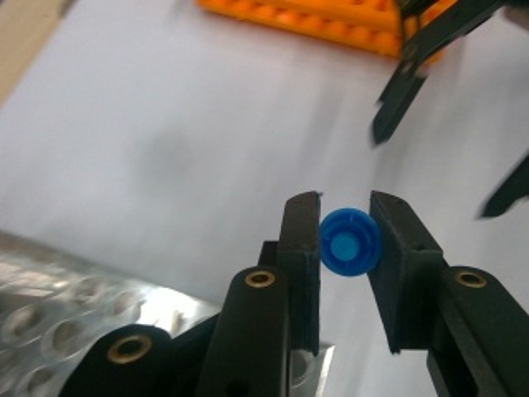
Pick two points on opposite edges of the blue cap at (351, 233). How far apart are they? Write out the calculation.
Actual span ~ 1.7 cm
Endpoints: (351, 209), (351, 275)
Span in pixels = 275 - 209 = 66 px
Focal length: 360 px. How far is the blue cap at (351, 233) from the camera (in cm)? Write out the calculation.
Depth = focal length * actual span / span in pixels = 360 * 1.7 / 66 = 9.3 cm
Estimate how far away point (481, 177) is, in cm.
29.9
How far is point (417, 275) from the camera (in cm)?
7.7
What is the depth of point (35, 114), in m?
0.313
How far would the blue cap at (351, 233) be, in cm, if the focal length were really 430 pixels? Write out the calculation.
Depth = focal length * actual span / span in pixels = 430 * 1.7 / 66 = 11.1 cm
